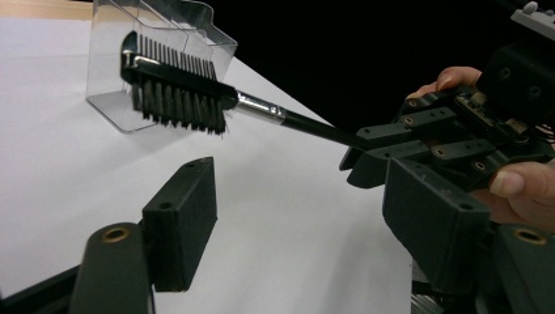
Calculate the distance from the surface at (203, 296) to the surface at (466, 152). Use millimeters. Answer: 179 millimeters.
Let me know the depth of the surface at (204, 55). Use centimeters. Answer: 27.0 centimeters.
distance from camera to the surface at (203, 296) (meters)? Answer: 0.183 meters.
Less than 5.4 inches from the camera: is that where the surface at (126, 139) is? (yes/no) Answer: No.
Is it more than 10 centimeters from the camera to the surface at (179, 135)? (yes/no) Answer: Yes.
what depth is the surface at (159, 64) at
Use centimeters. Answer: 6.7 centimeters.
